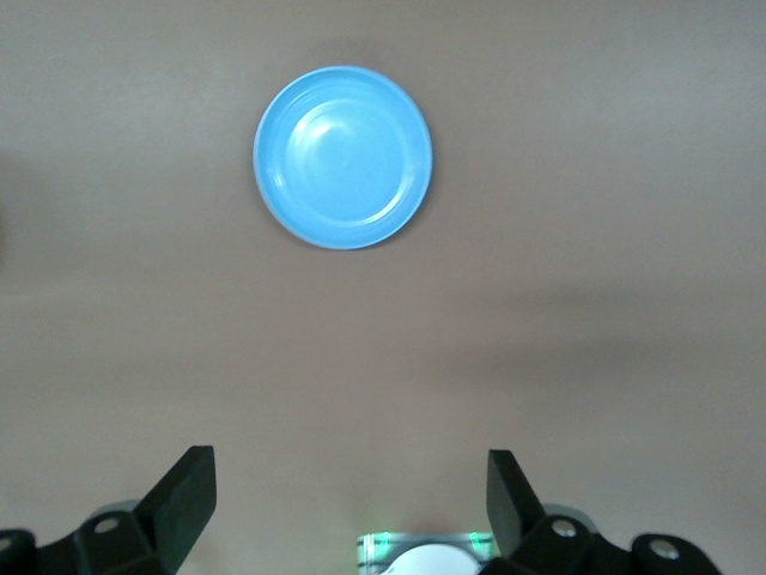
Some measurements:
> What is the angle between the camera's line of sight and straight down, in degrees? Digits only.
12
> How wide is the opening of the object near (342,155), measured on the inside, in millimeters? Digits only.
182
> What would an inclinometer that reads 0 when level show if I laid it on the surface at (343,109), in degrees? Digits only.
2
